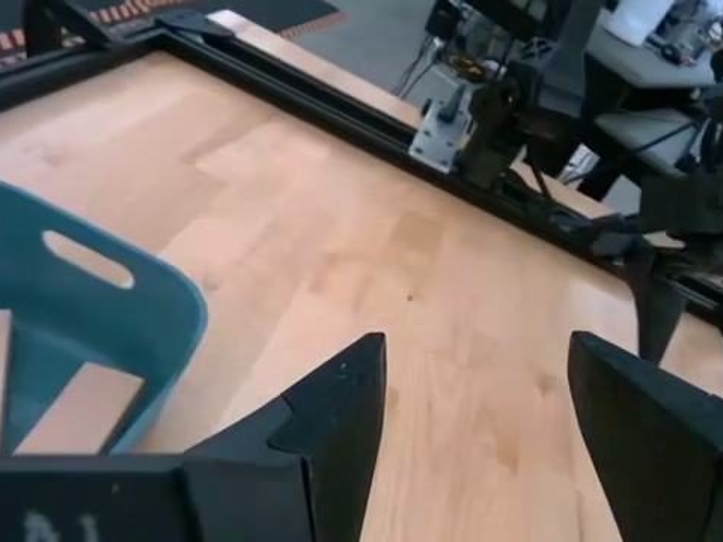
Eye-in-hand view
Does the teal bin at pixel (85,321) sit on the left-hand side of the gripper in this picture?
yes
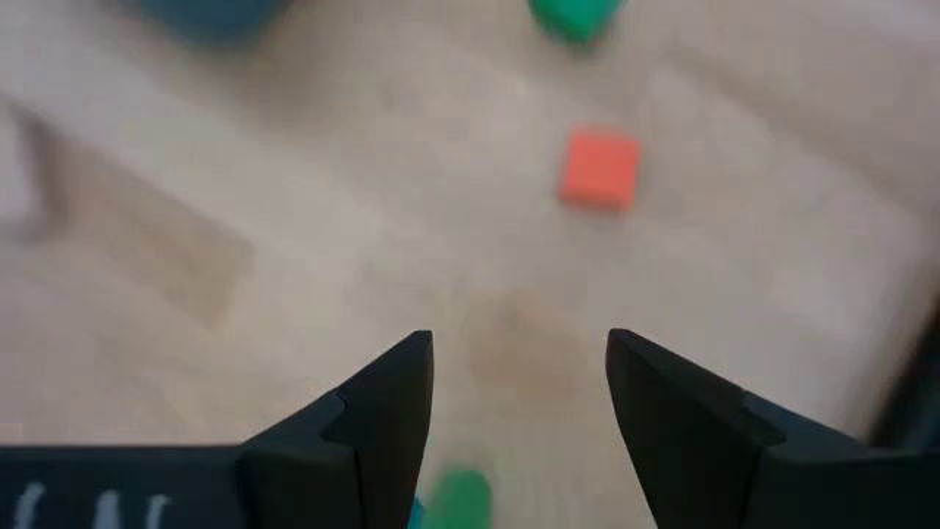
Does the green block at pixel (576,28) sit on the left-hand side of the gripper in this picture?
no
